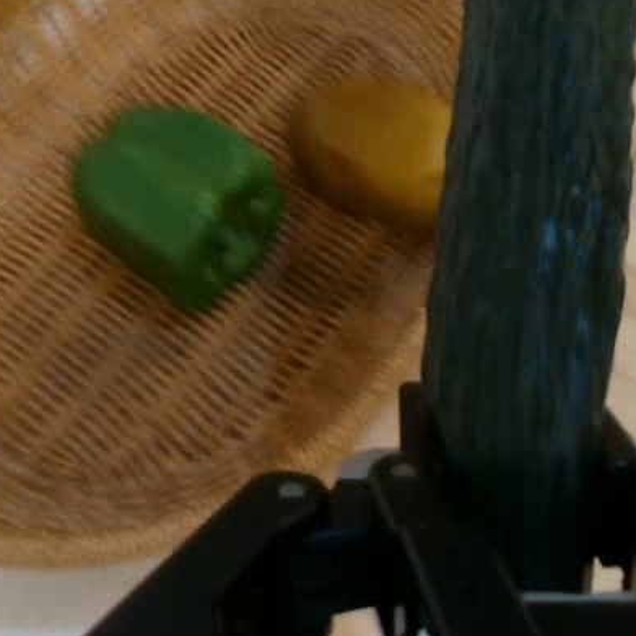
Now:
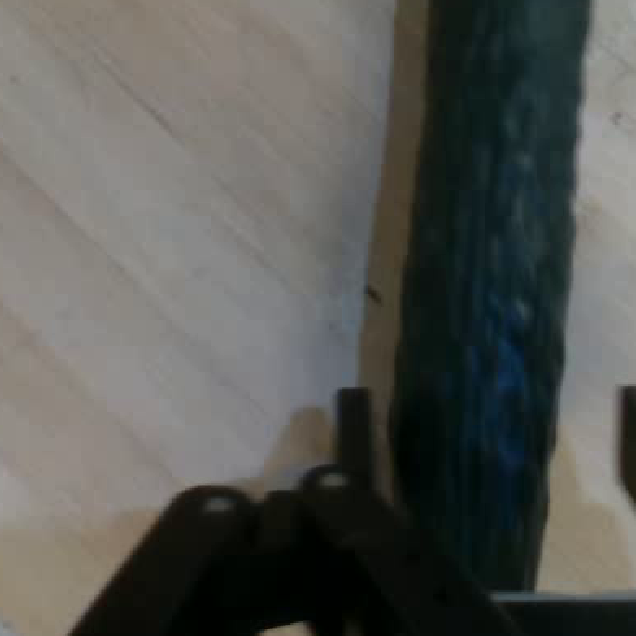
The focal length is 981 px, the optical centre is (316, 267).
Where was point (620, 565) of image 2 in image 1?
out of view
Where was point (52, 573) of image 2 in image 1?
out of view
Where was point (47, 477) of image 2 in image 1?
out of view
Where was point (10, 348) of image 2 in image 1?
out of view
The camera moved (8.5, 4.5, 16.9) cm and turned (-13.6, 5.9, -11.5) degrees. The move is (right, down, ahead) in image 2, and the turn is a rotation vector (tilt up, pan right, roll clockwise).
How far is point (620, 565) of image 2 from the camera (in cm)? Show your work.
In image 1: out of view, so can't triangulate
Estimated depth ≈ 22.3 cm
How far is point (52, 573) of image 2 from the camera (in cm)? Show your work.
In image 1: out of view, so can't triangulate
Estimated depth ≈ 21.3 cm
